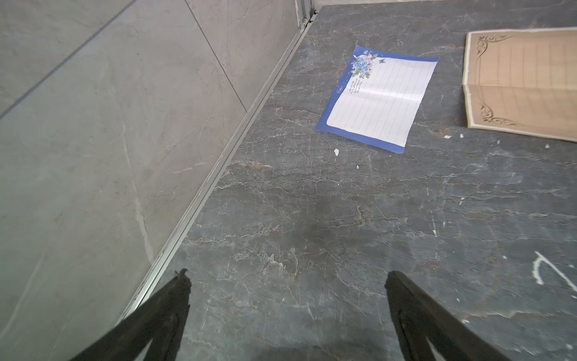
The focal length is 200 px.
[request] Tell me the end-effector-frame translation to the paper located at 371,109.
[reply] You'd move 11.7 centimetres right, 3.4 centimetres up and 22.6 centimetres forward.
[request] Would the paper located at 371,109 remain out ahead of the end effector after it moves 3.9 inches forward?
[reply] yes
